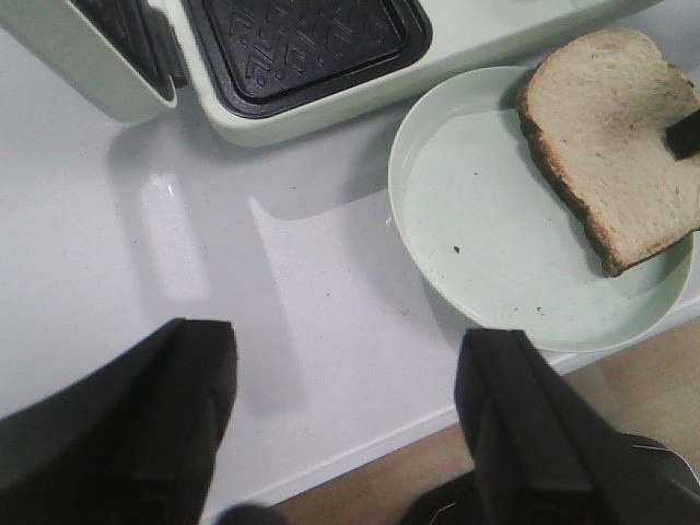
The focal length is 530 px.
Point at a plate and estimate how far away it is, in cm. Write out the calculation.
Position in the image: (492, 237)
Endpoints: (411, 109), (637, 337)
Size in the image = sqrt((637 - 411)**2 + (337 - 109)**2) = 321 px
Physical size ~ 18.8 cm
Distance from the camera = focal length * physical size / size in the image = 530 * 18.8 / 321 = 31.0 cm
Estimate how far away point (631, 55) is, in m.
0.335
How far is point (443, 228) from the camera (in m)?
0.339
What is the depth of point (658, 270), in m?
0.320
